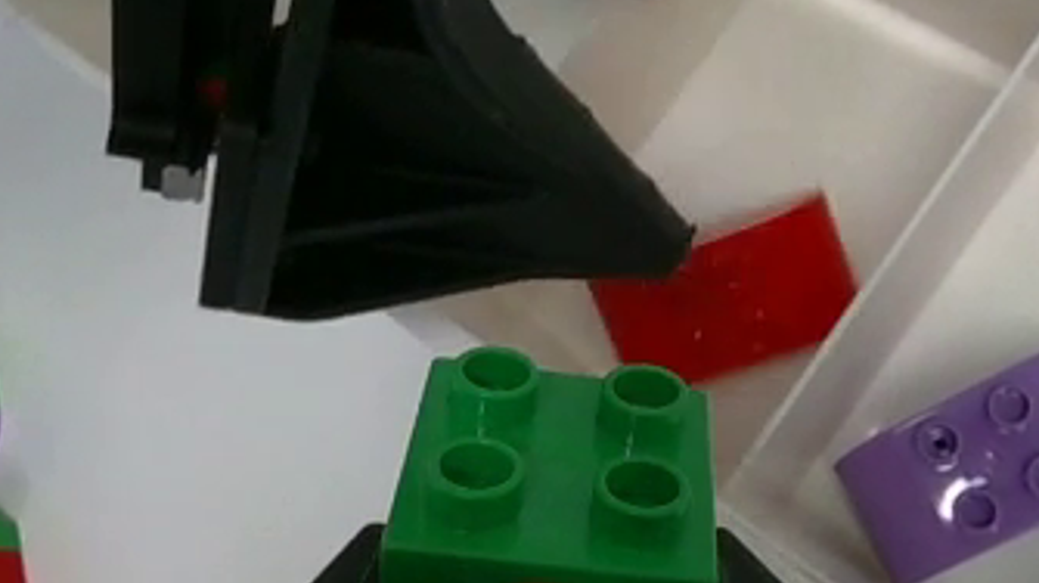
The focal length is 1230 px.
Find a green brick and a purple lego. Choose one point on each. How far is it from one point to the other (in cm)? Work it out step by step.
Green brick: pixel (547, 565), depth ≈ 11.3 cm
Purple lego: pixel (1028, 445), depth ≈ 25.0 cm
Difference across the image ≈ 9.7 cm
Depth difference = 25.0 − 11.3 = 13.7 cm
Straight-line distance = √(difference across the image² + depth difference²) = √(9.7² + 13.7²) = 16.8 cm
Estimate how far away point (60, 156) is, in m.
0.407
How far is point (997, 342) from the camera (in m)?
0.293
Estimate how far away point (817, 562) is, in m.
0.301
